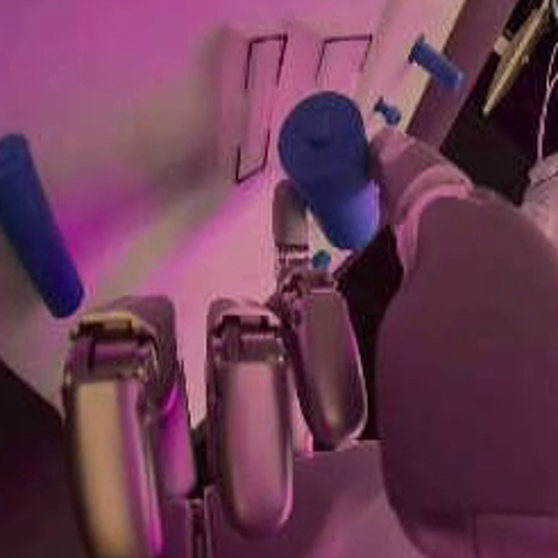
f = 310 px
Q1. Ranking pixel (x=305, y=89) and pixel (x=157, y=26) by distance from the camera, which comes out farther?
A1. pixel (x=305, y=89)

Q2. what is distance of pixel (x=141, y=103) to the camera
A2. approx. 92 millimeters

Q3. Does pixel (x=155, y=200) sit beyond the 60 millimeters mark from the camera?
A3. yes

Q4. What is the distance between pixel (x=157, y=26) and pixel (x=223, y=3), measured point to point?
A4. approx. 24 millimeters

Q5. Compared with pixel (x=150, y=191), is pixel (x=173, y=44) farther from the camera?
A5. no

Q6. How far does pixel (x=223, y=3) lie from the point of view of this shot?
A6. approx. 88 millimeters

